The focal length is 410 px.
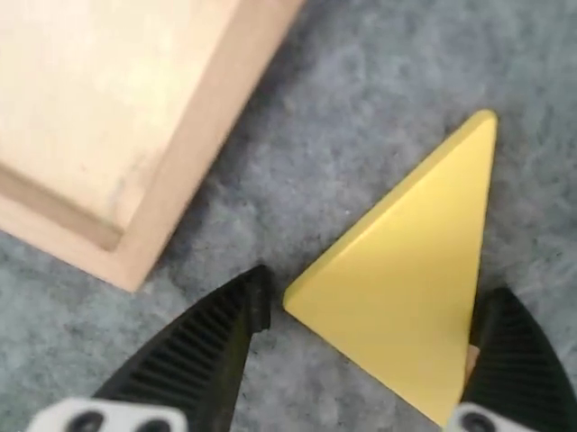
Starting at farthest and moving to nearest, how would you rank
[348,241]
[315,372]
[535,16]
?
1. [315,372]
2. [348,241]
3. [535,16]

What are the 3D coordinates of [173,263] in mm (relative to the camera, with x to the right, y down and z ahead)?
(-35, 13, 116)

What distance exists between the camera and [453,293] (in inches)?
4.27

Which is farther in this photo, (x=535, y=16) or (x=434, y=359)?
(x=434, y=359)

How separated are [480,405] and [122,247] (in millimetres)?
90

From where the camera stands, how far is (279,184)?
0.338ft

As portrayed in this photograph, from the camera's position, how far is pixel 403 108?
9.2 cm

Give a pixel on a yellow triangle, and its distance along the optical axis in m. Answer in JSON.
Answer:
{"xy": [411, 305], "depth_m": 0.111}

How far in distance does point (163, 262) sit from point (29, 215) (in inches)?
1.39

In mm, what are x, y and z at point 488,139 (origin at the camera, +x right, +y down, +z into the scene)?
(42, -17, 90)

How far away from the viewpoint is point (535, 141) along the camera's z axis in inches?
3.68

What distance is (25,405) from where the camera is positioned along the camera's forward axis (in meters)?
0.15

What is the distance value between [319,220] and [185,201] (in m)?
0.03

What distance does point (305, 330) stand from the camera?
4.87 inches

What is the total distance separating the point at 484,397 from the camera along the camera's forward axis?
0.08 m

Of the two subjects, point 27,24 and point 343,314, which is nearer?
point 27,24

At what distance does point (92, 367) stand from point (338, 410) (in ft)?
0.28

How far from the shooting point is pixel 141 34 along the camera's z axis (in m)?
0.09
